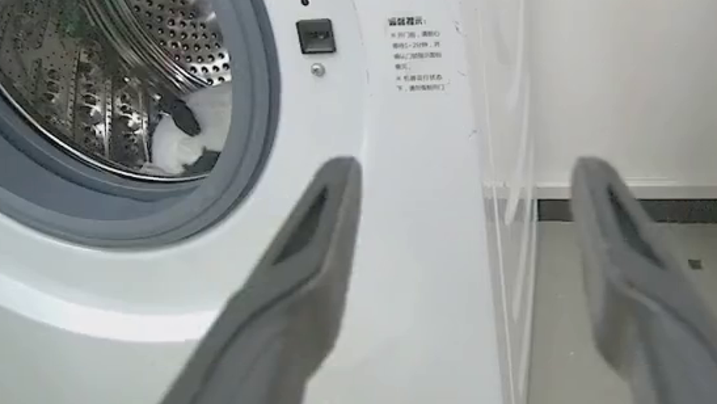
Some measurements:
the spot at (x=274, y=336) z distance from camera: 8.7 centimeters
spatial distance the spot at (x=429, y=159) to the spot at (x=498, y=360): 17.5 centimeters
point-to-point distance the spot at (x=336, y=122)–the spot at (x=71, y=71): 35.4 centimeters
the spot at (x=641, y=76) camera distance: 83.0 centimeters
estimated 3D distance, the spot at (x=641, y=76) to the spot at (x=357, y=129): 57.0 centimeters
